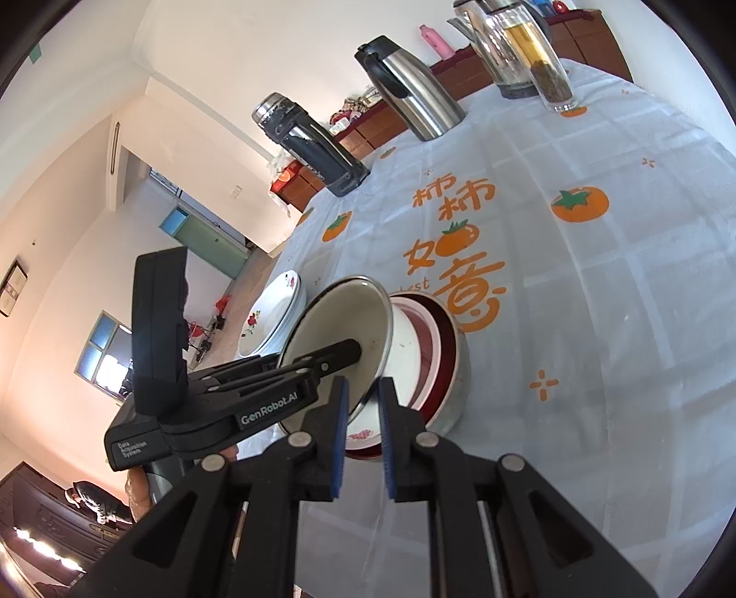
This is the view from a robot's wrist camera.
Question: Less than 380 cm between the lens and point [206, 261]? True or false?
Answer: false

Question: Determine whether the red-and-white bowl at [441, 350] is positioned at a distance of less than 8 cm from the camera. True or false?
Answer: false

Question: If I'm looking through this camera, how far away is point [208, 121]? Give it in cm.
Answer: about 236.6 cm

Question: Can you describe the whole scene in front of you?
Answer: A table covered with a pale grey cloth printed with orange persimmons and Chinese characters fills much of the view, with a stack of bowls and dishes near the black grippers. Flasks, a jug and a tall glass of amber liquid stand toward the far end. Beyond the table are white walls, wooden cabinets, a greenish door and a window.

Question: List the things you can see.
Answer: Bowls, grippers, flasks, jug, glass of amber liquid, patterned tablecloth, cabinets, window, door.

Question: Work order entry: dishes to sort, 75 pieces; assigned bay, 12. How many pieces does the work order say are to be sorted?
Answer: The work order says 75 pieces are to be sorted.

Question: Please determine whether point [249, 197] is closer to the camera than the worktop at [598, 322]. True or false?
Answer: false

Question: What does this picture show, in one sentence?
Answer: Black grippers are handling bowls on a table with a persimmon-patterned cloth, with flasks and a jug standing further back in a white-walled room.

